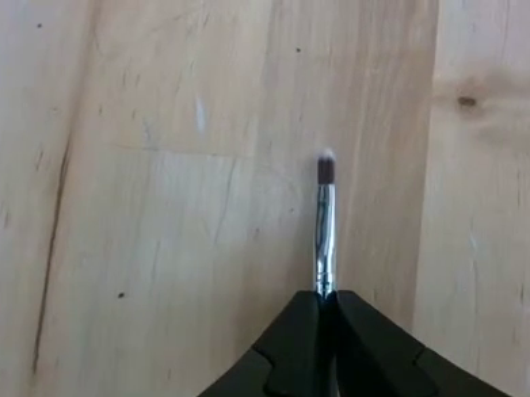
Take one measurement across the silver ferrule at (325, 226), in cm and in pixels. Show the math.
Real size: about 2.8 cm
Endpoints: (325, 184), (325, 297)
Size in pixels = 297 - 184 = 113 px
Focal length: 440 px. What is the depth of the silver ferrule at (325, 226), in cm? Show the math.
Distance = focal length * real size / size in pixels = 440 * 2.8 / 113 = 10.9 cm
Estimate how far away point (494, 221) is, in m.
0.11
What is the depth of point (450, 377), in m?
0.07
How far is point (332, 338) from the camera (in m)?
0.10
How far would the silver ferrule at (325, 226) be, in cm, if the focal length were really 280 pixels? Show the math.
Distance = focal length * real size / size in pixels = 280 * 2.8 / 113 = 6.9 cm
